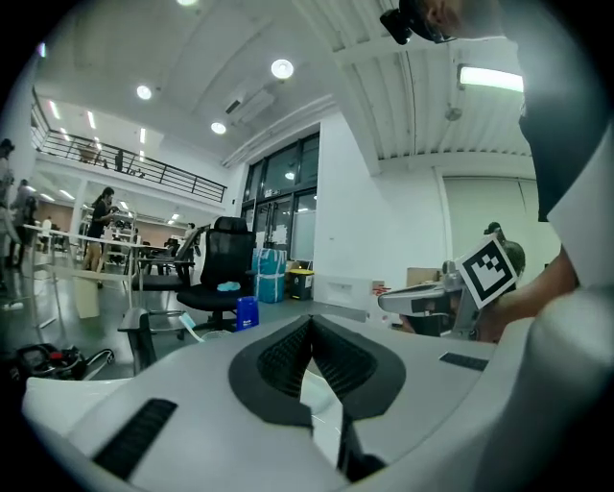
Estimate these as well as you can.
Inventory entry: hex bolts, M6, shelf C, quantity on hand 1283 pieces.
Check whether the distance from the camera to the spot at x=265, y=213 exceeds 10 feet. Return a boolean. -> True
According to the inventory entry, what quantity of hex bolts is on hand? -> The quantity on hand is 1283 pieces.
Tell which is farther away: the spot at x=413, y=181 or the spot at x=247, y=159. -> spot at x=247, y=159
Less than 19 feet from the camera: is that where the spot at x=295, y=295 is? Return a boolean. -> True
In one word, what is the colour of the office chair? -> Black.
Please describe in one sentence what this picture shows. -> The picture shows a wide-angle view past a gripper into a bright indoor workspace with an office chair, several people, a railed upper level and a person at the right near a device bearing a black-and-white square marker.
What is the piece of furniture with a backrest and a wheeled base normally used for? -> It is normally used for sitting on, typically at a desk.
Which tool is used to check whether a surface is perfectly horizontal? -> A spirit level.
Which has more distance from the camera: the point seen at x=248, y=314 or the spot at x=307, y=269? -> spot at x=307, y=269
